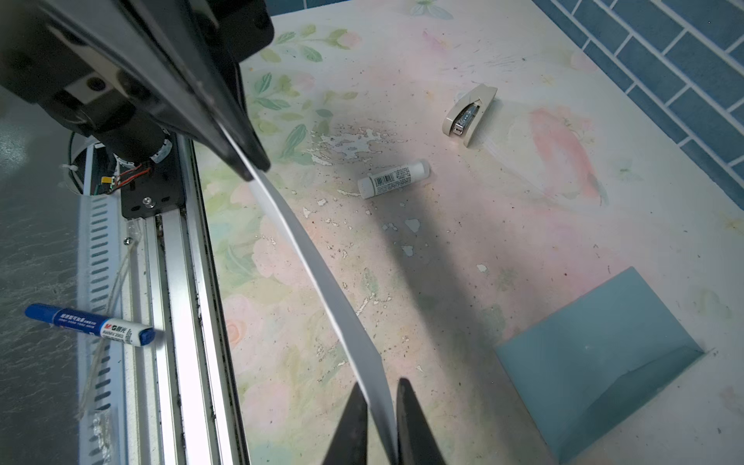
From the wrist camera's view, which side of the cream stapler faces toward the gripper: left or right? Answer in JSON.
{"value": "left"}
Measuring the gap starting at the gripper and ending at the cream stapler, which direction would the ruler point, from the camera's view, right or left? Answer in JSON.
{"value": "right"}
